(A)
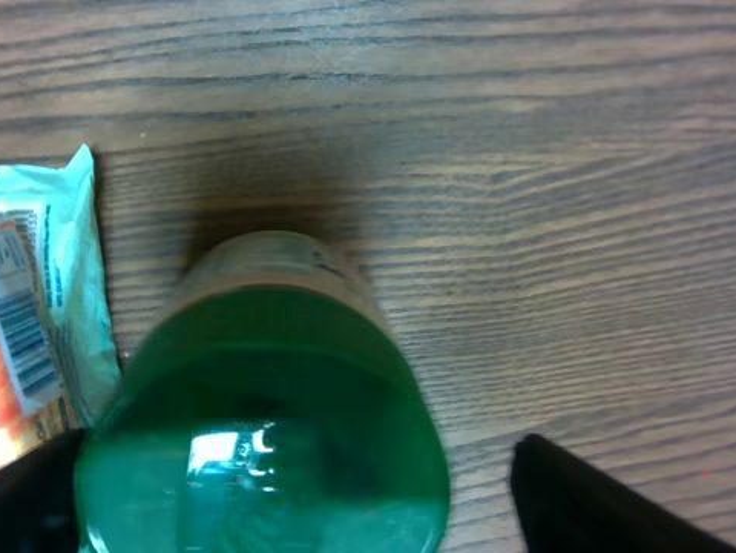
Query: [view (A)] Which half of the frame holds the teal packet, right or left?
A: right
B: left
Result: B: left
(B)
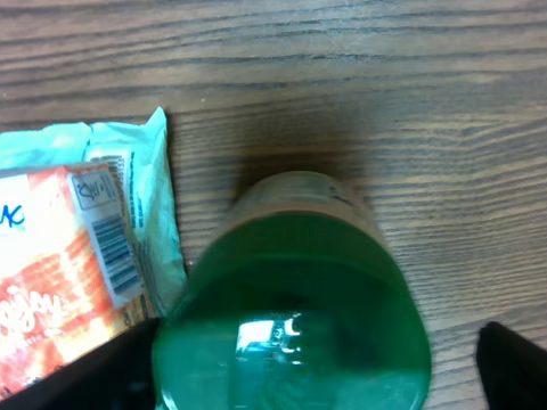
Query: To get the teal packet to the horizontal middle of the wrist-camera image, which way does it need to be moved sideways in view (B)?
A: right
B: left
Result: A: right
